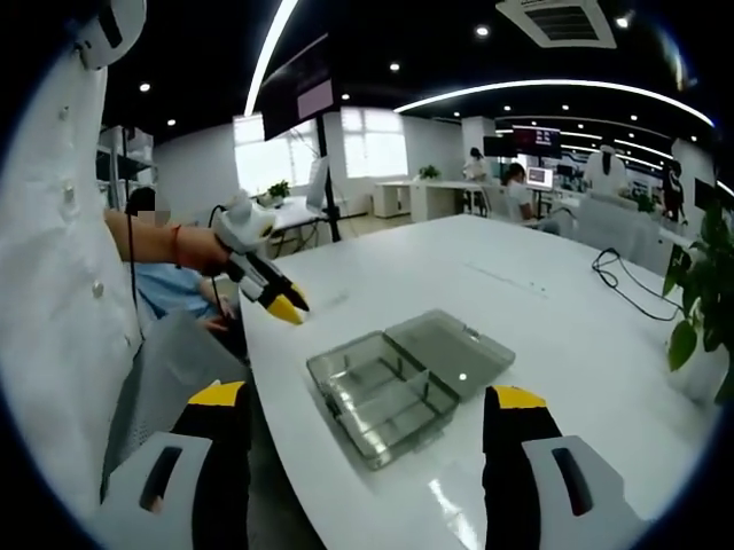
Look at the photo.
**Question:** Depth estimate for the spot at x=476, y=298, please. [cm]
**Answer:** 47.5 cm

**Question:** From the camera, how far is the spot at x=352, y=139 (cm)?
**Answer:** 474.4 cm

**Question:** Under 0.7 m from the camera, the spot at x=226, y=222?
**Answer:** yes

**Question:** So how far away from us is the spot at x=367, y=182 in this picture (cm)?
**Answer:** 521.2 cm

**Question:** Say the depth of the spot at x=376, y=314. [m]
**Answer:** 0.466 m

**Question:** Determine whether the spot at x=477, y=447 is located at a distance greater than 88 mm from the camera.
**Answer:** yes

